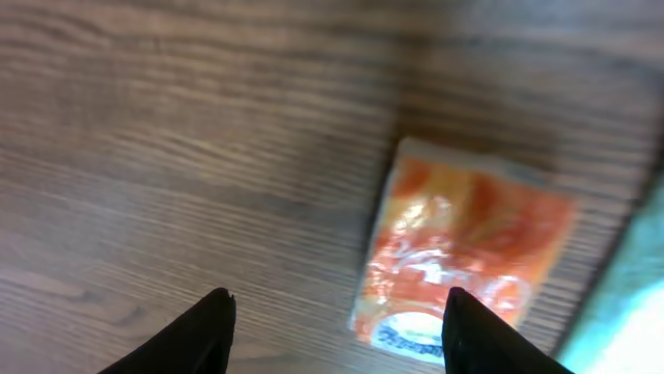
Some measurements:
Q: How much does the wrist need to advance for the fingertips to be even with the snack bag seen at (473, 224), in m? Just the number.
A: 0.025
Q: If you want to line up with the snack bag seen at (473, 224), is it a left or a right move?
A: right
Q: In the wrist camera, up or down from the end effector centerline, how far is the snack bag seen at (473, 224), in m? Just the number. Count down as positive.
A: -0.012
